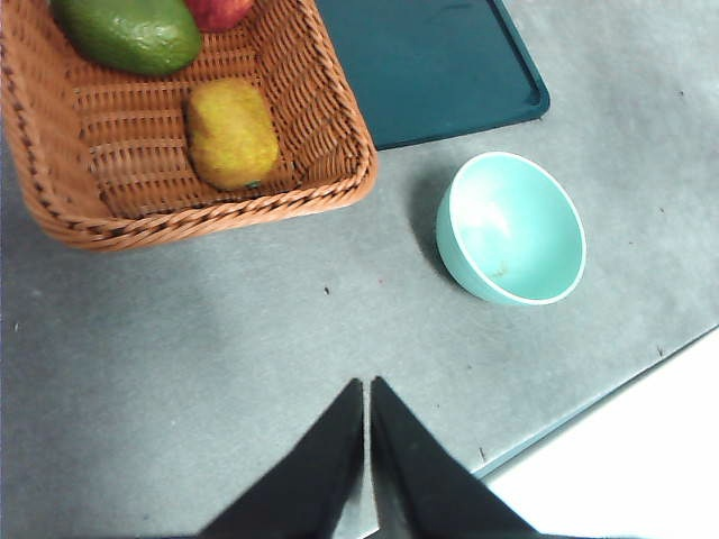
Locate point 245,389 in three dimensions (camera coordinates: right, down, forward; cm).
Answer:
(-7.5, 7.3, 31.3)

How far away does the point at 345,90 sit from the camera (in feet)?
1.11

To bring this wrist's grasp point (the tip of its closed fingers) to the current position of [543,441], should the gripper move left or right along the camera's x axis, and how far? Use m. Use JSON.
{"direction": "right", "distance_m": 0.131}

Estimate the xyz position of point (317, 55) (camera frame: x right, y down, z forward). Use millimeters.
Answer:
(-34, -145, 344)

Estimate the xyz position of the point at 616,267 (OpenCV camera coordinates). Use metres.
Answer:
(0.233, -0.002, 0.481)

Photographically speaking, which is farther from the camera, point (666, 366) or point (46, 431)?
point (666, 366)

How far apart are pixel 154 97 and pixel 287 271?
0.14 m

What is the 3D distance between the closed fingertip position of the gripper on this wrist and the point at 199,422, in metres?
0.21

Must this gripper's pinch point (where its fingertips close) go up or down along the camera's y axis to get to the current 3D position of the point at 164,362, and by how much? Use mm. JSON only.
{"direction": "down", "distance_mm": 24}

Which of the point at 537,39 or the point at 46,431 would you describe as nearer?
the point at 46,431

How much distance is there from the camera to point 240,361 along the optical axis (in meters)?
0.32

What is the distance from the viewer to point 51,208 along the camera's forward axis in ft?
0.80

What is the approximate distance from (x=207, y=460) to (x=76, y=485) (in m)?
0.07

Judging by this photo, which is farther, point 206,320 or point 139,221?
point 206,320

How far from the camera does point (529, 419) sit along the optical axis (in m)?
0.39

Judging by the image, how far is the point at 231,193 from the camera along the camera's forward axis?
0.34 m

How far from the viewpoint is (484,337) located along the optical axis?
0.40 m

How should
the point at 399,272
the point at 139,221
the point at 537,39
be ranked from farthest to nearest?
the point at 537,39 > the point at 399,272 > the point at 139,221

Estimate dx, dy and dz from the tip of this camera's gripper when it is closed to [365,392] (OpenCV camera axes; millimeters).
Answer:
(-2, 43, 178)

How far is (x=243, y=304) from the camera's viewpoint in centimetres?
32.9

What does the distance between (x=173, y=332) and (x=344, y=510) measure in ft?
0.81

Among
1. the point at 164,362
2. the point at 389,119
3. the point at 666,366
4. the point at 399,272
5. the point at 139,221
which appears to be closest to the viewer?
the point at 139,221

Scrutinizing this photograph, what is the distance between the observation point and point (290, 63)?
1.182ft

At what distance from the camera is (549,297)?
373mm

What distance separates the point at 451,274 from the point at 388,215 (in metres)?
0.07

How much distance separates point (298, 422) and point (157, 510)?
0.290 ft

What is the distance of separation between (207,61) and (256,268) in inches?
6.16
